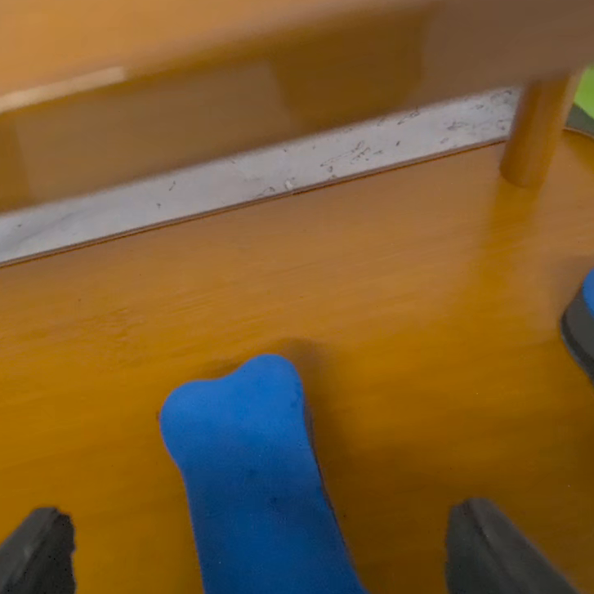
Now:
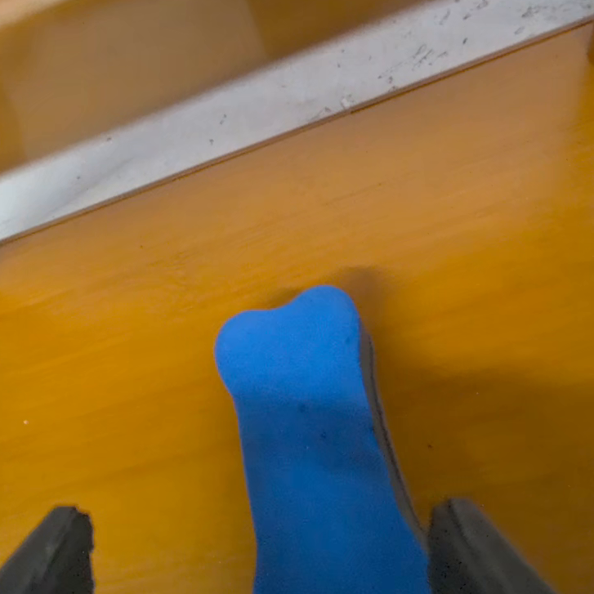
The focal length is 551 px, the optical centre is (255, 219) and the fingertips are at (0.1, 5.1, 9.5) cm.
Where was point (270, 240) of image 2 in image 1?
[210, 305]
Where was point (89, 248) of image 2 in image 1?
[23, 297]
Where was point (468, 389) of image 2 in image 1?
[387, 462]
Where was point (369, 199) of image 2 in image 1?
[306, 275]
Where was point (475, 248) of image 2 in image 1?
[398, 330]
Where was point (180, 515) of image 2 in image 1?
[93, 580]
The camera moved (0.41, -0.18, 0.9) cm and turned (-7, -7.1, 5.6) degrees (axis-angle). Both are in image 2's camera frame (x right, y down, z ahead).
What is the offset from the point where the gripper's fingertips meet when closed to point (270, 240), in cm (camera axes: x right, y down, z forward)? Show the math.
Match in image 1: (210, 305)
Lens distortion: small, but non-square pixels can throw off triangulation
Depth ≈ 17.5 cm
Right of the camera = (x - centre x) · depth / focal length = (270 - 255) · 17.5 / 551 = 0.5 cm
Down from the camera = (y - centre y) · depth / focal length = (240 - 219) · 17.5 / 551 = 0.7 cm
From the fingertips = (right, down, depth) - fingertips = (0.5, 0.7, 17.5) - (0.1, 5.1, 9.5) = (0.4, -4.4, 8.0) cm
Would closing now pinch that exact spot? no
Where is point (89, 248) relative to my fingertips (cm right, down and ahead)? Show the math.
Match in image 1: (23, 297)
Lens distortion: small
Corrected for the turn = (23, 297) rotated by (7, 7.1, -5.6) degrees = (107, 245)
Disparity in x = 107 - 89 = 18 px
Pixels from centre = 107 - 255 = -148 px
Depth = (focal length · move right - pixels from centre · move ahead) / disparity = (551 · 0.41 - (-148) · 0.9) / 18 = (225.91 - (-133.2)) / 18 = 359.11 / 18 = 20.0 cm
Right of the camera = (x - centre x) · depth / focal length = (89 - 255) · 20.0 / 551 = -6.0 cm
Down from the camera = (y - centre y) · depth / focal length = (248 - 219) · 20.0 / 551 = 1.1 cm
From the fingertips = (right, down, depth) - fingertips = (-6.0, 1.1, 20.0) - (0.1, 5.1, 9.5) = (-6.1, -4.0, 10.5) cm
Would closing now pinch that exact spot? no
